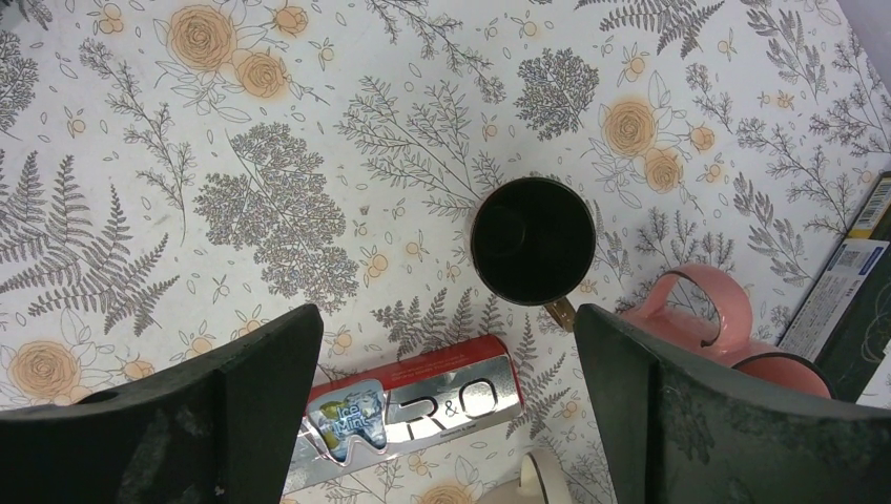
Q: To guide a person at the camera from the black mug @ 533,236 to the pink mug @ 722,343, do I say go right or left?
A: Right
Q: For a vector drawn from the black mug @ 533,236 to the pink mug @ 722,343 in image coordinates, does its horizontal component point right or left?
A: Right
